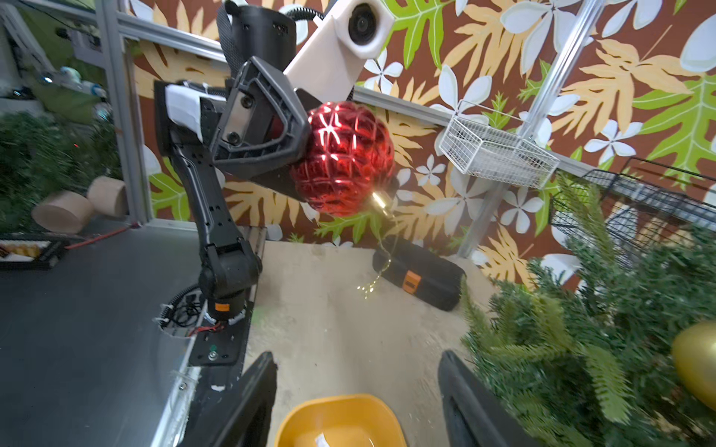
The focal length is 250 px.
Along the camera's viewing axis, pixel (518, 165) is 636 mm out.
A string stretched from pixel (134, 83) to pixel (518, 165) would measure 887 mm.
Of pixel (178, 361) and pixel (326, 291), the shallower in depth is pixel (178, 361).
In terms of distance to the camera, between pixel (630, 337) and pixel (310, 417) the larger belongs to pixel (310, 417).
